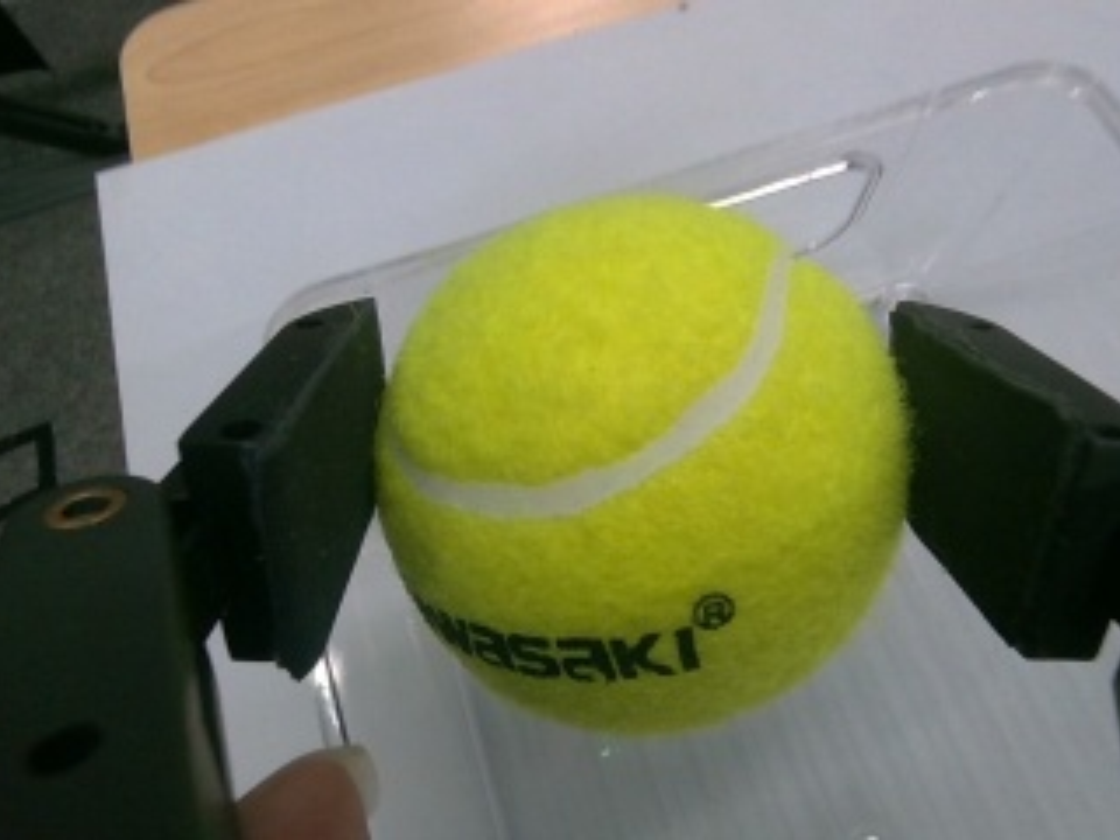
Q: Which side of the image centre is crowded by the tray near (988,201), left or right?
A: Right.
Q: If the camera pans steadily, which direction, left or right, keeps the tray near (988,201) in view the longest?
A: Right.
